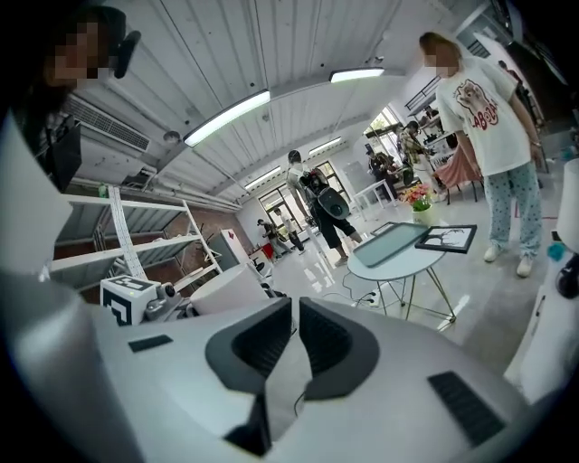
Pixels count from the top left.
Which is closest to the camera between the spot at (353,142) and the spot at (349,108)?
spot at (349,108)

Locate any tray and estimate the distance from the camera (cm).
(398,242), 52 centimetres

